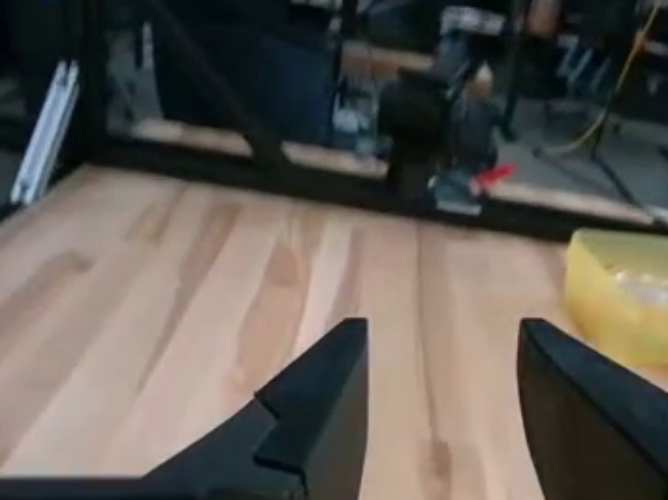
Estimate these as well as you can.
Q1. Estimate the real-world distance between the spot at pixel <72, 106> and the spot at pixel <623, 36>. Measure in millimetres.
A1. Approximately 4414 mm.

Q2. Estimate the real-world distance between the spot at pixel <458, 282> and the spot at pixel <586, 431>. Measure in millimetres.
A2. Approximately 510 mm.

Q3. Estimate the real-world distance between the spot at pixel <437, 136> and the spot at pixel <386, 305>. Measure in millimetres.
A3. Approximately 213 mm.

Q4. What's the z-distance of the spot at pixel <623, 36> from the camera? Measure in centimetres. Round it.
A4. The spot at pixel <623, 36> sits about 415 cm away.

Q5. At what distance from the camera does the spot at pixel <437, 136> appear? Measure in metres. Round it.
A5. It's roughly 0.64 m from the lens.

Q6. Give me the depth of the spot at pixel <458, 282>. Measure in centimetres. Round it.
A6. Approximately 58 cm.

